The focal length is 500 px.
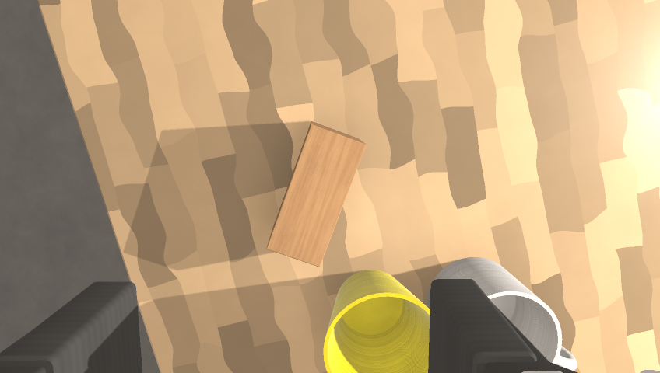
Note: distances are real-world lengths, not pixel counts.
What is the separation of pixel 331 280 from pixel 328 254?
0.079ft

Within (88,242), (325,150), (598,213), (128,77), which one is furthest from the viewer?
(88,242)

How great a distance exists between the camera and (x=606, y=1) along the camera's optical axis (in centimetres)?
41.5

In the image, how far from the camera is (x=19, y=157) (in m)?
1.120

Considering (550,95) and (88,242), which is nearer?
(550,95)

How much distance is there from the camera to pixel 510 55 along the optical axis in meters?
0.420

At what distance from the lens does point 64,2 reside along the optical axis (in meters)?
0.400

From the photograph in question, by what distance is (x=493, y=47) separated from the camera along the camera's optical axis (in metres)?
0.418

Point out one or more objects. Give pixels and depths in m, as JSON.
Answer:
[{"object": "block", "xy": [315, 194], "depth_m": 0.369}, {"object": "cup", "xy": [377, 327], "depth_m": 0.451}]

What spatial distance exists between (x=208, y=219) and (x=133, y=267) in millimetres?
80

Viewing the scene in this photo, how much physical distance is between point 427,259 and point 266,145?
0.174 metres

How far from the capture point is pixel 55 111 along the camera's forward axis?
1106 mm

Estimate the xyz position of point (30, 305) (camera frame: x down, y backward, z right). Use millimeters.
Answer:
(281, -1178, -705)

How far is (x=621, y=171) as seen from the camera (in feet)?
1.443

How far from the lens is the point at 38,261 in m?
1.161

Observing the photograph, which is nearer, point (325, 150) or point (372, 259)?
point (325, 150)

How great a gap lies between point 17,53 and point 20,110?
123 mm

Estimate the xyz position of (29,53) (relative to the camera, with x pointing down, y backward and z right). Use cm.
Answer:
(-28.9, -108.4, -65.0)
